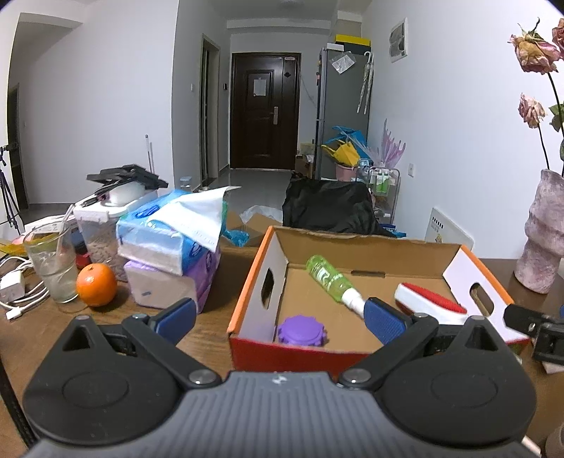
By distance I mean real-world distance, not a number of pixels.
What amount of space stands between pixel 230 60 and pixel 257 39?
1.928 ft

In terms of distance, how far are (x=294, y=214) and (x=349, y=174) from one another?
1.246 meters

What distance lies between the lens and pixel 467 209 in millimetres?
963

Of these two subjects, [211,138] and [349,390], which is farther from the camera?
[211,138]

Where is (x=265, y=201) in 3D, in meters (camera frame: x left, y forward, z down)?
(0.175, 2.927, -0.373)

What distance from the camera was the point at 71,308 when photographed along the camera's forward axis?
0.280 meters

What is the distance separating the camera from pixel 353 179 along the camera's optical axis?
226.7 centimetres

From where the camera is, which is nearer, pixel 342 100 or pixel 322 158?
pixel 342 100

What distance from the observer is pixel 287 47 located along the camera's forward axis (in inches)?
138.77

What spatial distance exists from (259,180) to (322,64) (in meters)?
1.913

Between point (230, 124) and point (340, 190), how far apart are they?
3.440 metres

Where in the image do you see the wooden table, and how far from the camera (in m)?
[212,338], 0.275 m

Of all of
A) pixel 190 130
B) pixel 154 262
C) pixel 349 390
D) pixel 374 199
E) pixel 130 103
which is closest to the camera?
pixel 349 390

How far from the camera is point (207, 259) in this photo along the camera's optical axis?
0.343 m

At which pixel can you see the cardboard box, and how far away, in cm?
[303,347], 19.0 cm

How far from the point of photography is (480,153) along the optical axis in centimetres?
84.6

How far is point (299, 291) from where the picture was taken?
1.193ft

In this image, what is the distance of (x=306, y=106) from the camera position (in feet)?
13.147

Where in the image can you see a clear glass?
(53, 268)

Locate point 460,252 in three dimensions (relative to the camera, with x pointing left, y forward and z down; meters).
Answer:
(-0.294, 0.360, 0.028)
